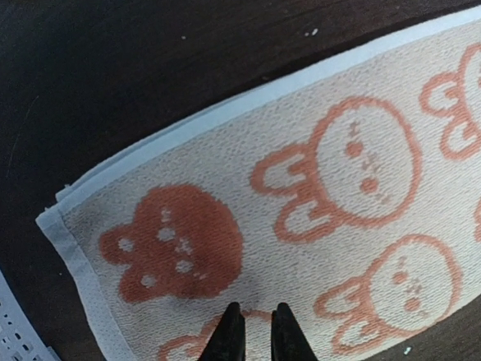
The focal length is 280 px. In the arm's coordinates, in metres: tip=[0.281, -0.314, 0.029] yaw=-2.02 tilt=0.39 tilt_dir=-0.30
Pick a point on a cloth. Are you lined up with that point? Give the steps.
Cloth: at (341, 192)
Spot straight below the gripper: (259, 299)
Offset right in the picture ~ 0.031 m
Offset up in the picture ~ 0.045 m
Picture right, in the arm's axes = (cos(yaw), sin(yaw)) = (cos(-2.02), sin(-2.02)) = (-0.434, -0.901)
Picture up, in the arm's axes = (-sin(yaw), cos(yaw)) = (0.901, -0.434)
Move = offset right * picture right + offset up * picture up = 0.031 * (-0.434, -0.901) + 0.045 * (0.901, -0.434) = (0.027, -0.047) m
New position = tip + move = (0.281, -0.314) + (0.027, -0.047) = (0.308, -0.361) m
Distance to move = sqrt(0.027**2 + (-0.047)**2) = 0.054 m
Lined up (within 0.02 m)? 0.054 >= 0.02, so no
